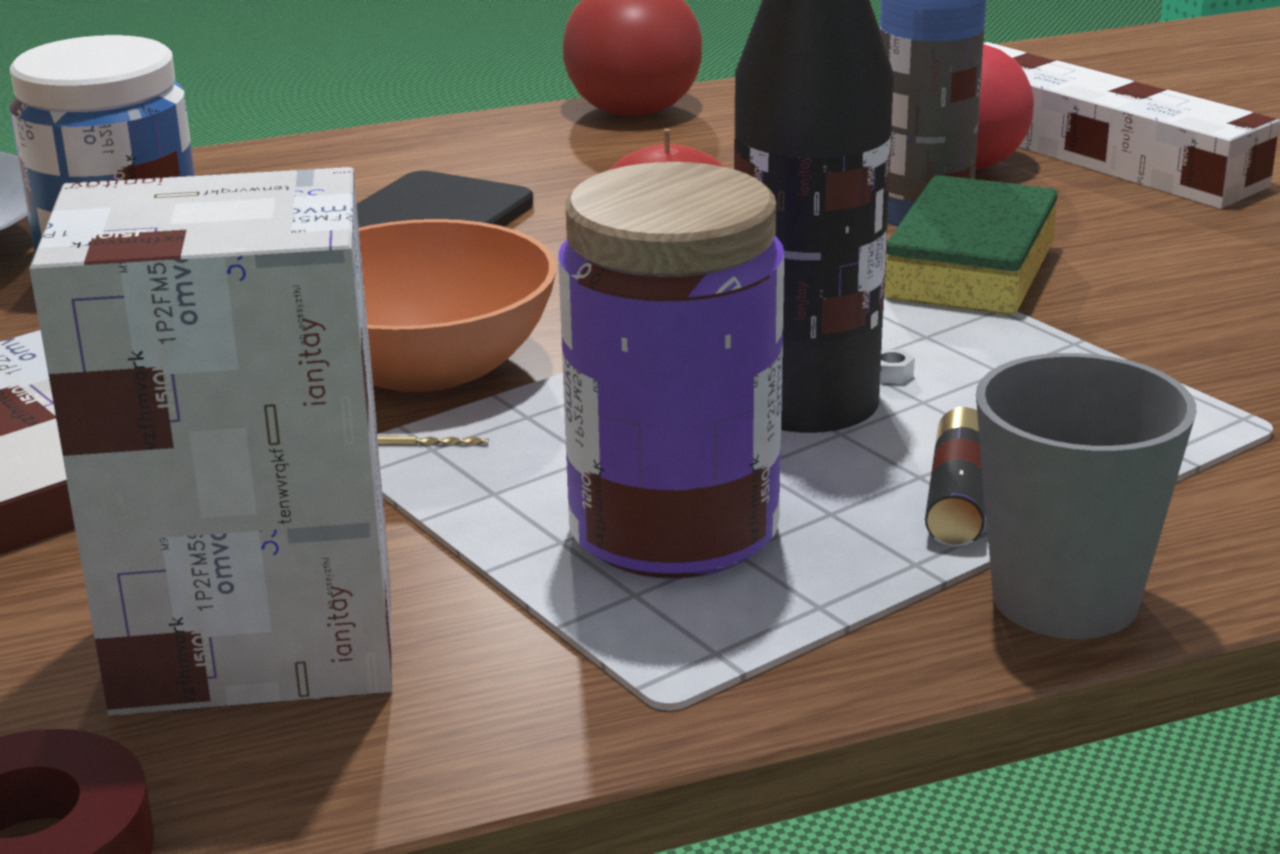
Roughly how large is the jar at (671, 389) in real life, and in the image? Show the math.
True span ≈ 14.3 cm
Endpoints: (671, 162), (671, 578)
Span in pixels = 578 - 162 = 416 px
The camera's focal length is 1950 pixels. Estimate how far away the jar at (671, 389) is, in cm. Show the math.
Distance from the camera = focal length * true span / span in pixels = 1950 * 14.3 / 416 = 67.0 cm
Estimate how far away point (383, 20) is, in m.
4.56
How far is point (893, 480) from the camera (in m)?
0.74
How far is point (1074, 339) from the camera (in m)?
0.85
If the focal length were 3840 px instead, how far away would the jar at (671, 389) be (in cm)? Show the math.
Distance from the camera = focal length * true span / span in pixels = 3840 * 14.3 / 416 = 132.0 cm
